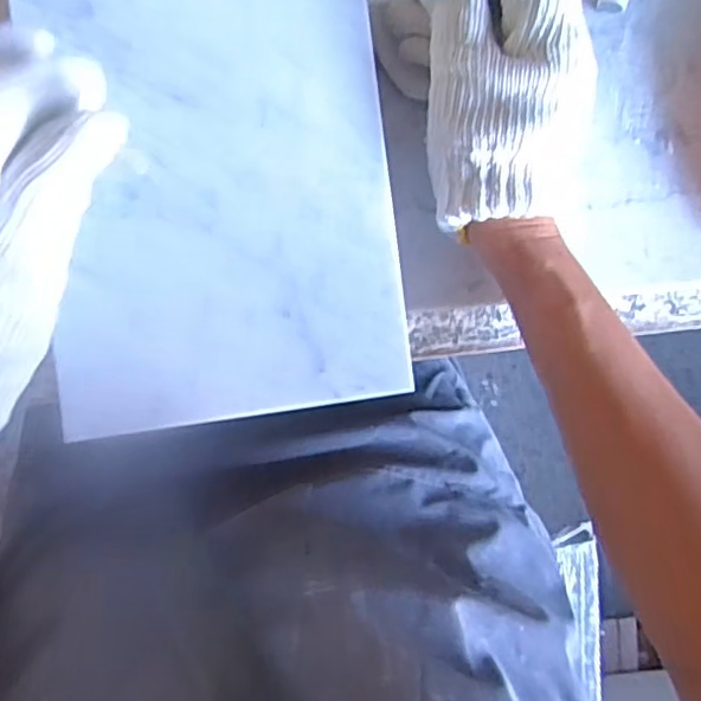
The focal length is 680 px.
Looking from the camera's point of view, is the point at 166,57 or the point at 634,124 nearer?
the point at 166,57

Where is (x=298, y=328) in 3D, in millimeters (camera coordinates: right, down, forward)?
(-23, -11, 300)

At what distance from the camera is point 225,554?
1.188 ft

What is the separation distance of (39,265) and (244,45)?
13.2 cm

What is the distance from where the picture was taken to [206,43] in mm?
275

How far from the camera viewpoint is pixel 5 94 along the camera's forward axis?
0.193 metres

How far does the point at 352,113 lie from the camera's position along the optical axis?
0.945 ft

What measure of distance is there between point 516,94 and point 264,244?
0.123m

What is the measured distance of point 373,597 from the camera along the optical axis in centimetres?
36.2

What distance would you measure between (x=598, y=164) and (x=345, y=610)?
0.846 feet

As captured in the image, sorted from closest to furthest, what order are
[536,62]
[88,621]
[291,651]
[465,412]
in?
[536,62] → [291,651] → [88,621] → [465,412]

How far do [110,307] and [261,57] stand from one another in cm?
12.5

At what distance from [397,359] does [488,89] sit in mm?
122

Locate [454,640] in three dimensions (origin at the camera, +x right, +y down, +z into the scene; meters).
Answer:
(0.051, 0.142, 0.365)

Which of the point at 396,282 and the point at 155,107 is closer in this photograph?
the point at 155,107

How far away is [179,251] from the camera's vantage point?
0.285m

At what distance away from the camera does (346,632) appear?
0.340 metres

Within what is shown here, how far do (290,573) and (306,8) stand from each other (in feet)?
0.896

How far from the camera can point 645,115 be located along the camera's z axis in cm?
34.4

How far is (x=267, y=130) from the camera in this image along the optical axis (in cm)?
28.3

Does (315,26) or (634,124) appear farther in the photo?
(634,124)

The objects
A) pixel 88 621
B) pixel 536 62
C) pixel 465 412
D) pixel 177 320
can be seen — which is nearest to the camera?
pixel 536 62

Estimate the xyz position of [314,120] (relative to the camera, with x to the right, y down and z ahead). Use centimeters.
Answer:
(-1.6, -10.2, 28.6)
